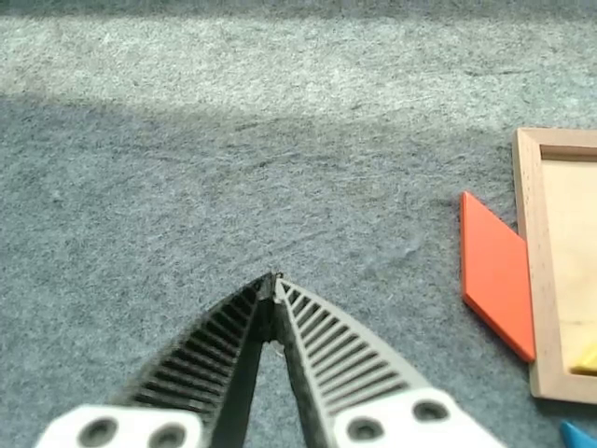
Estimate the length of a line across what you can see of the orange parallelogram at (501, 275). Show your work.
Actual size ≈ 2.7 cm
Edges: (460, 279), (528, 274)
Apparent size = √((528 − 460)² + (279 − 274)²) = 68 px
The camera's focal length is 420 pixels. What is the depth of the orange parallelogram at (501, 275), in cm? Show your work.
Distance = focal length × actual size / apparent size = 420 × 2.7 / 68 = 16.7 cm
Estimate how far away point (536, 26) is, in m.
0.234
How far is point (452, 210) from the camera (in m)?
0.196
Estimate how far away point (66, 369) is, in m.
0.185
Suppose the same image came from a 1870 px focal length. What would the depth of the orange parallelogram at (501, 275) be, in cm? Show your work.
Distance = focal length × actual size / apparent size = 1870 × 2.7 / 68 = 74.2 cm
